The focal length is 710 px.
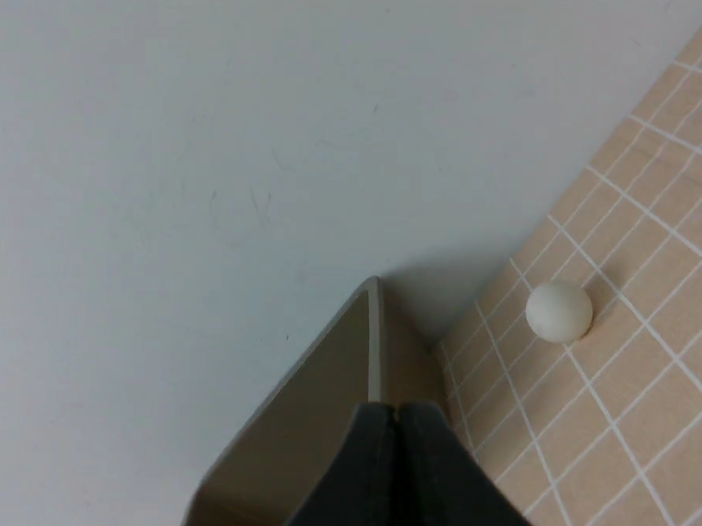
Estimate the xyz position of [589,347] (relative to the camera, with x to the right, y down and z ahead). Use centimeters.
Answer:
(14.6, 5.2, 43.0)

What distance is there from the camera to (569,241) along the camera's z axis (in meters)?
0.525

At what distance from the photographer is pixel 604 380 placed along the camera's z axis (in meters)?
0.400

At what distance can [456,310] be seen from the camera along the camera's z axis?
2.036ft

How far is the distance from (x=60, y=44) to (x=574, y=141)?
39.5 centimetres

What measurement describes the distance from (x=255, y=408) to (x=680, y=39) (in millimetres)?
470

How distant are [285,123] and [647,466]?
35.6 cm

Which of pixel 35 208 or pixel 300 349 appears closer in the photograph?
pixel 35 208

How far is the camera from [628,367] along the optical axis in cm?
38.8

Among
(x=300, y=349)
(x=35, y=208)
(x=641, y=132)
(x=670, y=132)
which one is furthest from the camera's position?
(x=300, y=349)

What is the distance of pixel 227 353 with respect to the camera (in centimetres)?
63.6

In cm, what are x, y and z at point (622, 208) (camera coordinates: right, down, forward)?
(18.6, -3.7, 48.2)

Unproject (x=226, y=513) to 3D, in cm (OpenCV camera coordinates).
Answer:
(-11.6, 23.4, 66.9)

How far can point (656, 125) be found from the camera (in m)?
0.504

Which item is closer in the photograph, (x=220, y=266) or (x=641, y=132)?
(x=641, y=132)

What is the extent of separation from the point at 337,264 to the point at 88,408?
26.8 centimetres

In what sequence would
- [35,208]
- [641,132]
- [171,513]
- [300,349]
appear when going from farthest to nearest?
[171,513] > [300,349] > [35,208] > [641,132]

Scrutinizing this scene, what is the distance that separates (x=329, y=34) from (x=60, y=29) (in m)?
0.194

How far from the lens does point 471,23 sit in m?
0.526

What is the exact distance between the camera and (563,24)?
52.7cm

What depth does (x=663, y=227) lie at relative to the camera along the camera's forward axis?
42.9 cm

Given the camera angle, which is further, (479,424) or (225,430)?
(225,430)

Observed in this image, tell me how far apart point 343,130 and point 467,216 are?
0.407 feet
